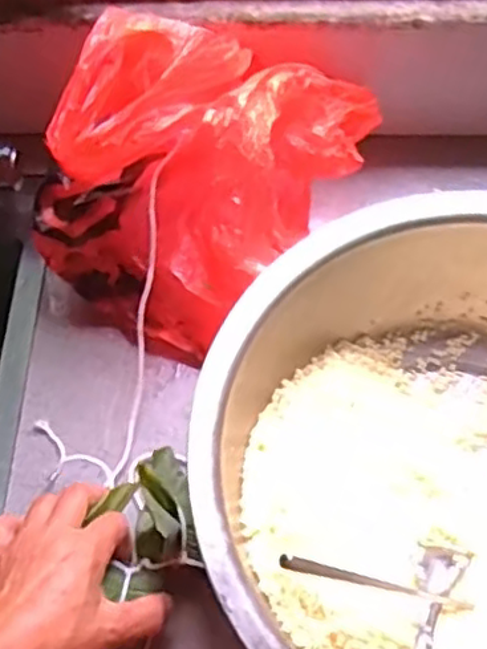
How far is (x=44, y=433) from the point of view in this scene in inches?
22.45

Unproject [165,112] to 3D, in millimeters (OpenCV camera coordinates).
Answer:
(-52, -140, 509)

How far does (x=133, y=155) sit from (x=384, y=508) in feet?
0.95

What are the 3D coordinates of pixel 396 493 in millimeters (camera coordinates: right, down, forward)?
(105, 116, 524)

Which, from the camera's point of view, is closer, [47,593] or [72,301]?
[47,593]

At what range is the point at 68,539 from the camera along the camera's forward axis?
0.45m

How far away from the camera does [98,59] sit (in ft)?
1.65

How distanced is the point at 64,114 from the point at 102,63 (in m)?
0.05

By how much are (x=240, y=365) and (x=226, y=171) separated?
0.14m

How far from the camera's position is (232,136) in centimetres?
52.0

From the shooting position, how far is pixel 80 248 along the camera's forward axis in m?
0.57

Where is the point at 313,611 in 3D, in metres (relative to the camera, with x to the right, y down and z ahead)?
(0.040, 0.165, 0.432)

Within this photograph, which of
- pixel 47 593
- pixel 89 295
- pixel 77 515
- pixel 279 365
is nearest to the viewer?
pixel 47 593

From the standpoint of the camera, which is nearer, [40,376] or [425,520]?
[425,520]

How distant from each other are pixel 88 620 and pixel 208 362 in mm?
167

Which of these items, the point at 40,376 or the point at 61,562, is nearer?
the point at 61,562

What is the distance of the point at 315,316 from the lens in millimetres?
543

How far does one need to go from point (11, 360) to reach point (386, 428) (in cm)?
29.7

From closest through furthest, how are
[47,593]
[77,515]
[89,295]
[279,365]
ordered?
1. [47,593]
2. [77,515]
3. [279,365]
4. [89,295]

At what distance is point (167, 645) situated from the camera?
49.7 cm

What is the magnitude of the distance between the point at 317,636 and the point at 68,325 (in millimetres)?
317

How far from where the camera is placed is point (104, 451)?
56.5 cm

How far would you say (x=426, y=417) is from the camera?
1.845 feet
